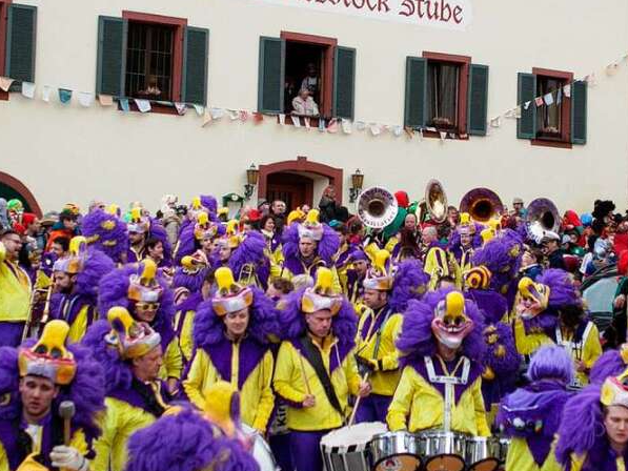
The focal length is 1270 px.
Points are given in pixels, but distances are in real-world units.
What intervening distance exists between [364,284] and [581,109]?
18.3m

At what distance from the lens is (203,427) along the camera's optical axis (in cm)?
478

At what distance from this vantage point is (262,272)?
47.5ft

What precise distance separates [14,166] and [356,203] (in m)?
6.99

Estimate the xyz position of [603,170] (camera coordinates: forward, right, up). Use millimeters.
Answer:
(28879, 6504, 1450)

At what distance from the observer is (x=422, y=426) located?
7.98 metres

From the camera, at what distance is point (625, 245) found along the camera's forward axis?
16792mm

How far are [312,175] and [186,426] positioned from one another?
65.6ft

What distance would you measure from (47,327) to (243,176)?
17223 mm

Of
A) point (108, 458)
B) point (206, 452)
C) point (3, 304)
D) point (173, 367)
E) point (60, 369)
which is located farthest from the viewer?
point (3, 304)

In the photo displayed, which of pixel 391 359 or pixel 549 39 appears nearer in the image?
pixel 391 359

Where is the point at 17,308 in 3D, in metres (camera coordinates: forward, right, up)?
(12.45, -2.94, -0.72)

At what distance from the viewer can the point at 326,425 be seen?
8.63 m

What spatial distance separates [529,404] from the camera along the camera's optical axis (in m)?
7.11

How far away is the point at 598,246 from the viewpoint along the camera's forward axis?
19.0 meters

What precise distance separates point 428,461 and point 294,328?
1.85m

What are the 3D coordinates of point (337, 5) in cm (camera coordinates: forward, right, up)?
(2479, 44, 446)

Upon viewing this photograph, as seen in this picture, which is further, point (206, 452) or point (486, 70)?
point (486, 70)

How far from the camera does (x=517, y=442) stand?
23.7 ft

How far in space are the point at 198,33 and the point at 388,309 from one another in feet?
43.1

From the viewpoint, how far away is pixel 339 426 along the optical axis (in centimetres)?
870

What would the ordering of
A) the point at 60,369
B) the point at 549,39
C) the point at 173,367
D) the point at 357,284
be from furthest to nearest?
1. the point at 549,39
2. the point at 357,284
3. the point at 173,367
4. the point at 60,369

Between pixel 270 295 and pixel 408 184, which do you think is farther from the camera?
pixel 408 184
